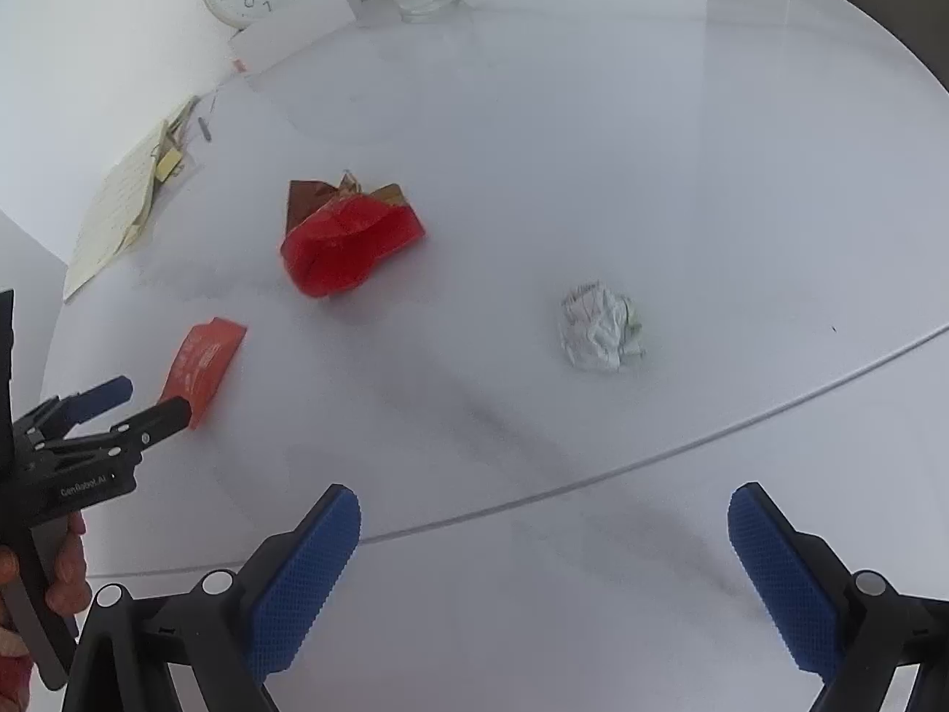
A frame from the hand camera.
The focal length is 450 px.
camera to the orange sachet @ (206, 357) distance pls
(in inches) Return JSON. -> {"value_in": 9.5}
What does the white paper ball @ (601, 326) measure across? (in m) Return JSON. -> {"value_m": 0.037}
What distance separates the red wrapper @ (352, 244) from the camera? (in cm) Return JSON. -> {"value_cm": 23.6}
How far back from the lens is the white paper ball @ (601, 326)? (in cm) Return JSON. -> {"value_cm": 18.9}
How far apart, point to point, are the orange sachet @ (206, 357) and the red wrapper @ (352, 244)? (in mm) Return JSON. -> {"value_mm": 135}
